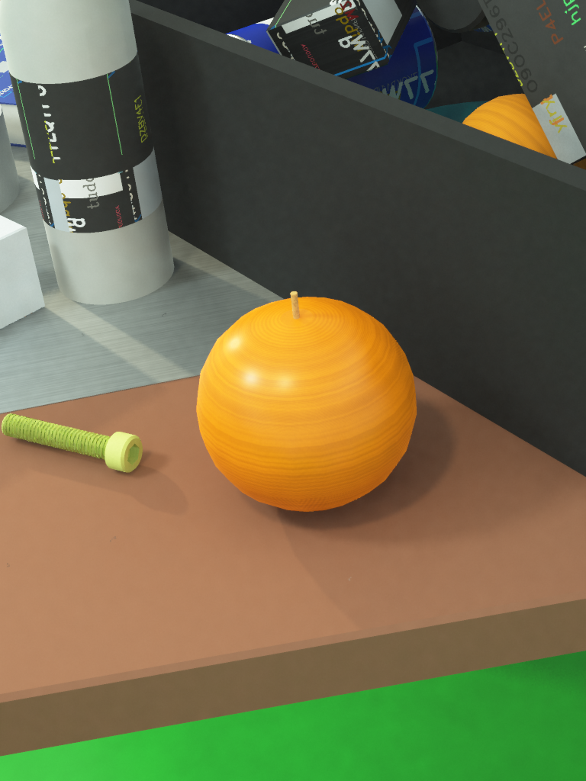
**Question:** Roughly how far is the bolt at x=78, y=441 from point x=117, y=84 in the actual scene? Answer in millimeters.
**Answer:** 170mm.

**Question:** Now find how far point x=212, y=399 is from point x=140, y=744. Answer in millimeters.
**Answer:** 981mm.

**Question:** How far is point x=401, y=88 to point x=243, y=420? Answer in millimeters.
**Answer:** 301mm.

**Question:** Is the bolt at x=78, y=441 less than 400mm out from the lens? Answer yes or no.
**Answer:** No.

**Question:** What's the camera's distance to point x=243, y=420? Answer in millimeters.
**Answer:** 469mm.

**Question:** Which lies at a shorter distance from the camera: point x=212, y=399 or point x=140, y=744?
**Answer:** Point x=212, y=399.

